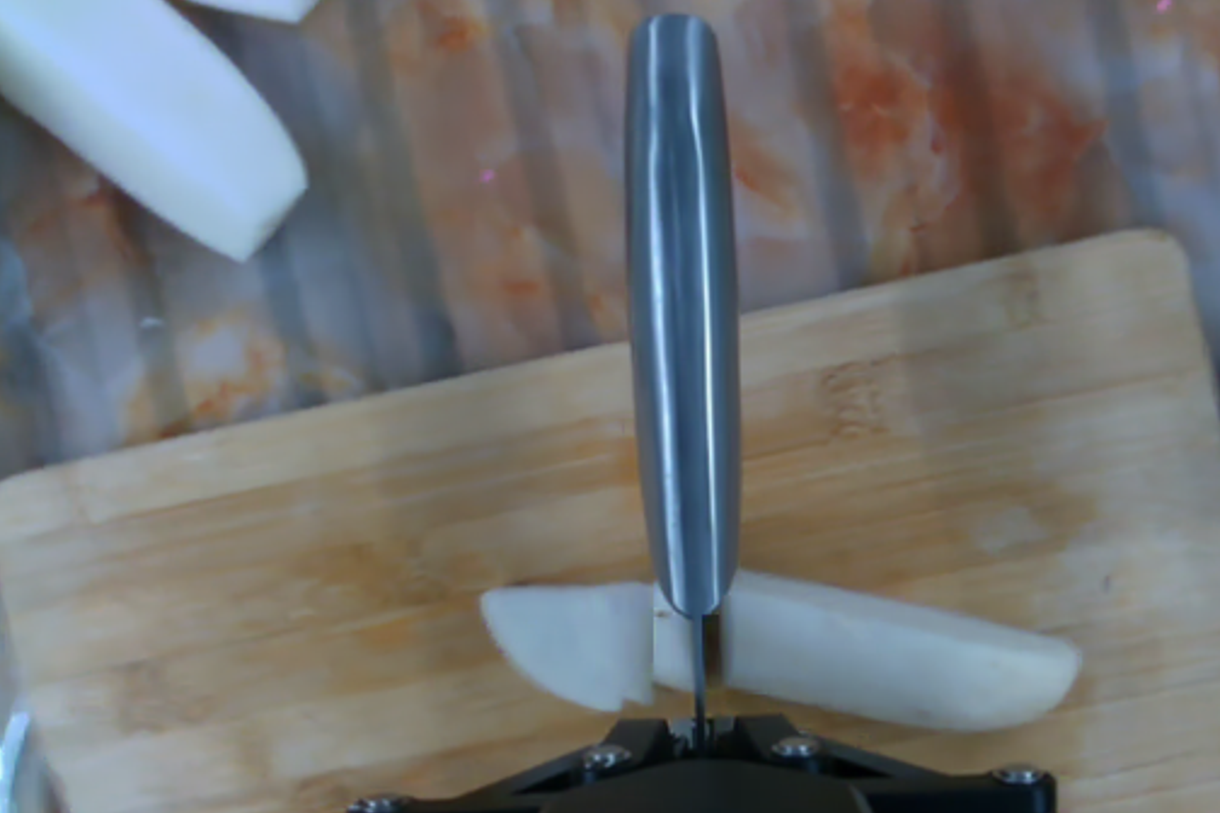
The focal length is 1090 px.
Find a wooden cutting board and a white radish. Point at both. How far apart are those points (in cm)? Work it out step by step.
Wooden cutting board: at (248, 567), depth ≈ 30.6 cm
White radish: at (570, 632), depth ≈ 28.6 cm
Difference in the image plane ≈ 9.3 cm
Depth difference = 30.6 − 28.6 = 2.0 cm
Total distance = √(difference in the image plane² + depth difference²) = √(9.3² + 2.0²) = 9.5 cm
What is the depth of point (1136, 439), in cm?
28.9
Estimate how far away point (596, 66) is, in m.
0.31
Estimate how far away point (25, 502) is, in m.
0.31
